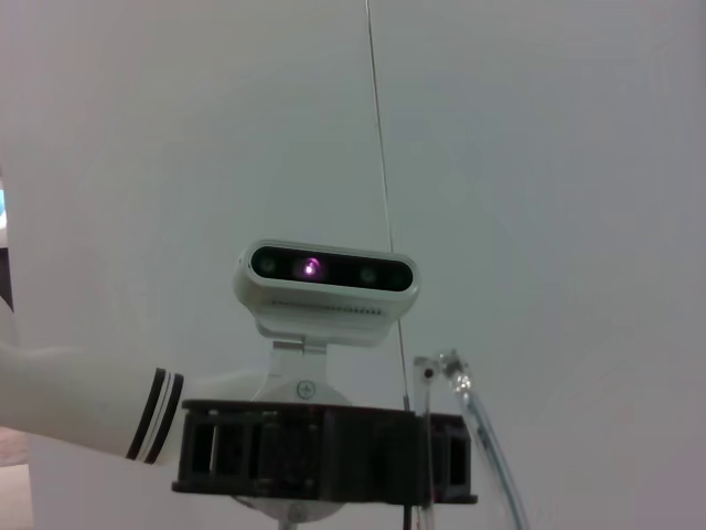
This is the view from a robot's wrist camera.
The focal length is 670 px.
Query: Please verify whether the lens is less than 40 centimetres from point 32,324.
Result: no
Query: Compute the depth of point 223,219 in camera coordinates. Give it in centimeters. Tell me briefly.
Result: I'd say 70.9 centimetres.
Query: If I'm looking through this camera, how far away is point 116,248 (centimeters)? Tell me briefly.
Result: Its depth is about 70.6 centimetres.
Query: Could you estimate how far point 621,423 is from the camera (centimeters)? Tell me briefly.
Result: Roughly 72.2 centimetres from the viewpoint.
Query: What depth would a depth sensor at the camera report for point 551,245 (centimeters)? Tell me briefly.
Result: Depth: 71.9 centimetres.
